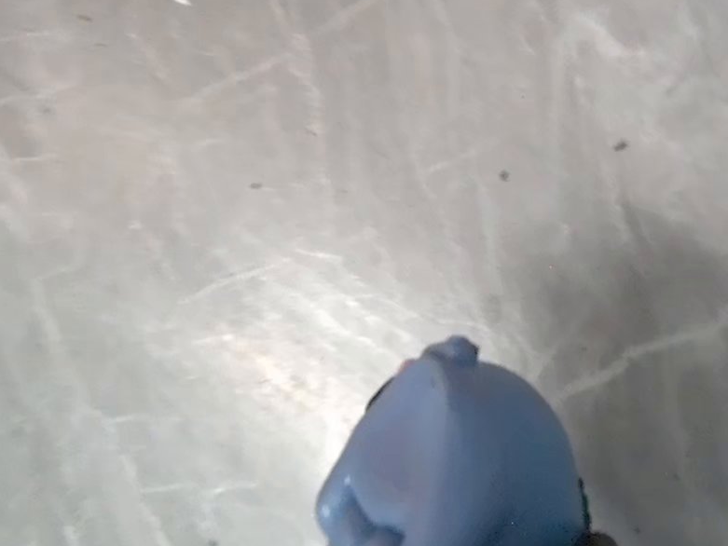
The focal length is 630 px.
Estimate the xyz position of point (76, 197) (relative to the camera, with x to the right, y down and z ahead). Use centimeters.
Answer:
(-7.3, -2.0, 18.1)

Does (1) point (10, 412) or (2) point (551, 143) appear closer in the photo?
(2) point (551, 143)

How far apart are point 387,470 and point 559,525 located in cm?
2.4

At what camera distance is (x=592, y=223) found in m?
0.124

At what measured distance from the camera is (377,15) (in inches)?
5.61

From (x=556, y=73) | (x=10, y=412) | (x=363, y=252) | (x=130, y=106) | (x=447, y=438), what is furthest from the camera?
(x=10, y=412)

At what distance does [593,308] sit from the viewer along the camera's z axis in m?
0.125

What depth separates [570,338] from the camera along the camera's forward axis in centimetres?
12.8

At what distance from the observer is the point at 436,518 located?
77 mm

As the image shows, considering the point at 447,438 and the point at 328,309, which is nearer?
the point at 447,438

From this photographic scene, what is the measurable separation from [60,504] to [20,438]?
20mm

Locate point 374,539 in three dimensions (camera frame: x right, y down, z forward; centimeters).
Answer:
(0.2, 3.0, 8.2)

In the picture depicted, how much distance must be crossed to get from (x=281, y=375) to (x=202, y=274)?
0.102 feet

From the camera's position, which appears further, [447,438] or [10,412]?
[10,412]

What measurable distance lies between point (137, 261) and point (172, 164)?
2.5 cm

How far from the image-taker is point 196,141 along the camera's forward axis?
6.49 inches

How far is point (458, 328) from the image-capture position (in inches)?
5.45

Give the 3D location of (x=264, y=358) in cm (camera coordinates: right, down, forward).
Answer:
(-2.2, 1.8, 15.9)

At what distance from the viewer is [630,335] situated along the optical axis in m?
0.122

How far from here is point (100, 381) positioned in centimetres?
18.0

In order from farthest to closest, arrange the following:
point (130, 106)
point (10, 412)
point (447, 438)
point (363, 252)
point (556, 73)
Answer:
point (10, 412) > point (130, 106) > point (363, 252) > point (556, 73) > point (447, 438)

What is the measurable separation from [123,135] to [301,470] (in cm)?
9.1

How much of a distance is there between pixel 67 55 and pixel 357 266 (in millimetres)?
98
